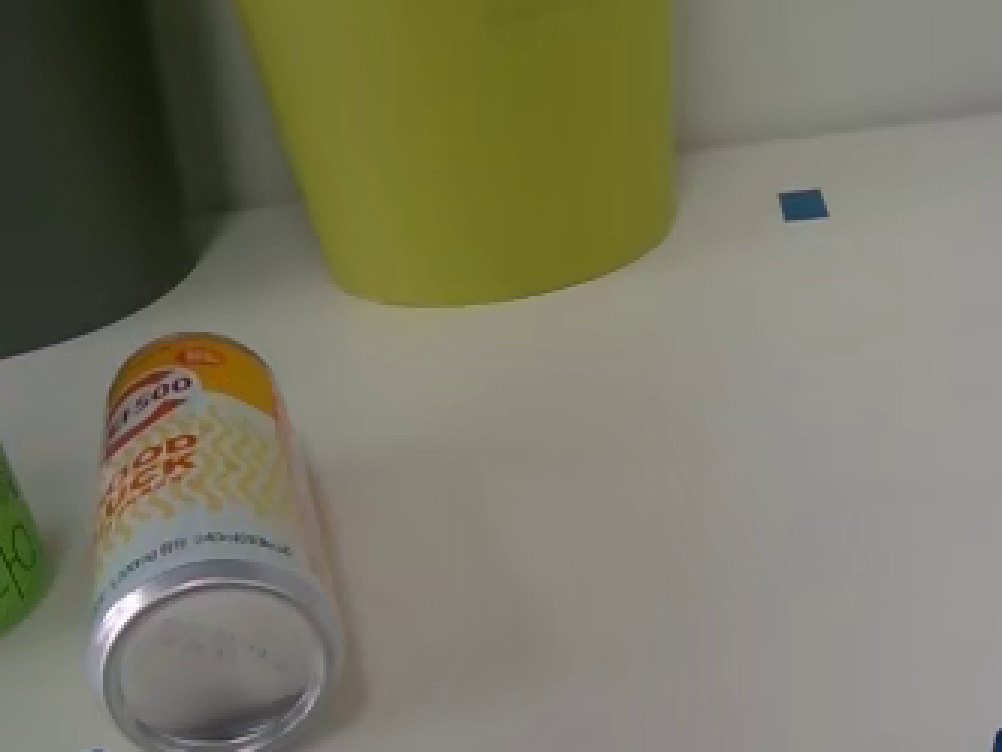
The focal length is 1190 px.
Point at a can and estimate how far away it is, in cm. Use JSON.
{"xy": [212, 581], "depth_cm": 23.6}
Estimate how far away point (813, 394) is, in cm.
37.2
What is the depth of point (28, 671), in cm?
30.1
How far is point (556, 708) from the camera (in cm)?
26.3
